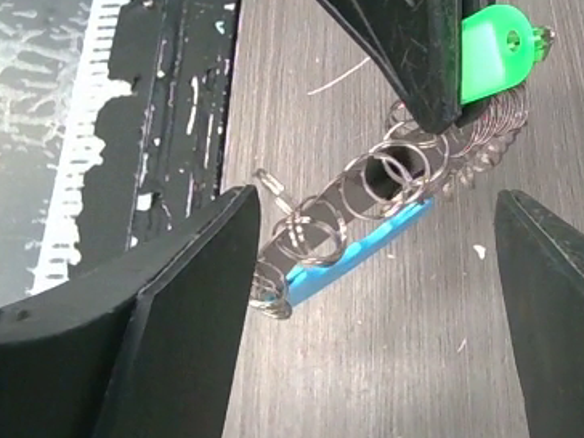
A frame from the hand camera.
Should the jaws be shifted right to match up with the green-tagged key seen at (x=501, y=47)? yes
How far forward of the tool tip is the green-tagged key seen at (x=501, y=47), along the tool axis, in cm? I'd say 3.9 centimetres.
